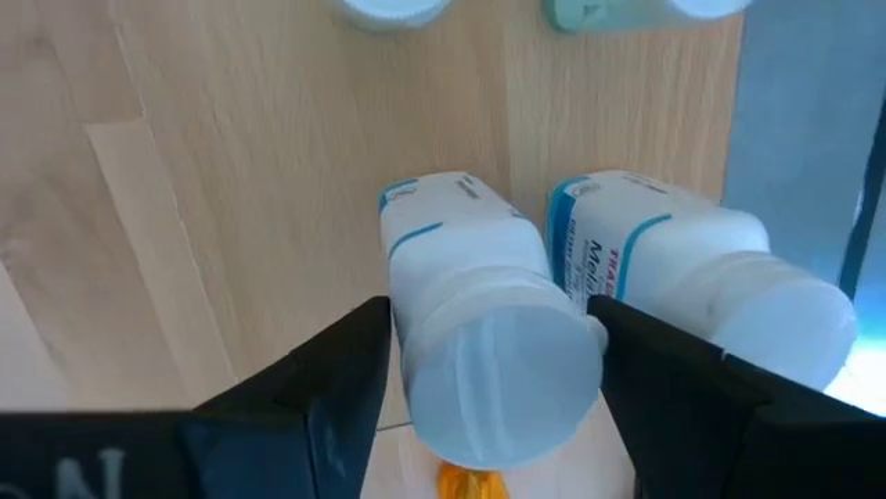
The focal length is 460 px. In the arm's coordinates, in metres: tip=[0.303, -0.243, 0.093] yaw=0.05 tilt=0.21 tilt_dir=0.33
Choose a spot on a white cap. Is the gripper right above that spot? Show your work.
White cap: pixel (503, 358)
Where the gripper would land: (484, 326)
Offset right in the image ≈ -0.005 m, ignoring height (the point only appears right of the landing spot because of the viewpoint)
Offset up in the image ≈ 0.007 m, ignoring height (the point only appears below the landing spot because of the viewpoint)
Image right, in the arm's axes = (cos(yaw), sin(yaw)) = (cos(0.05), sin(0.05)) = (0.999, 0.050)
Image up, in the arm's axes = (-sin(yaw), cos(yaw)) = (-0.050, 0.999)
Move = offset right × image right + offset up × image up = -0.005 × (0.999, 0.050) + 0.007 × (-0.050, 0.999) = (-0.005, 0.007) m
Goal = tip + move = (0.303, -0.243) + (-0.005, 0.007) = (0.298, -0.236) m
Distance to move = √((-0.005)² + 0.007²) = 0.009 m
Lined up (within 0.02 m)? 0.009 < 0.02, so yes
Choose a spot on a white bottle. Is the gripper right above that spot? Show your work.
White bottle: pixel (654, 248)
Where the gripper would land: (484, 326)
Offset right in the image ≈ 0.041 m
Offset up in the image ≈ 0.018 m
Image right, in the arm's axes = (cos(yaw), sin(yaw)) = (cos(0.05), sin(0.05)) = (0.999, 0.050)
Image up, in the arm's axes = (-sin(yaw), cos(yaw)) = (-0.050, 0.999)
Move = offset right × image right + offset up × image up = 0.041 × (0.999, 0.050) + 0.018 × (-0.050, 0.999) = (0.040, 0.020) m
Goal = tip + move = (0.303, -0.243) + (0.040, 0.020) = (0.343, -0.223) m
Distance to move = √(0.040² + 0.020²) = 0.045 m
Lined up (within 0.02 m)? 0.045 ≥ 0.02, so no
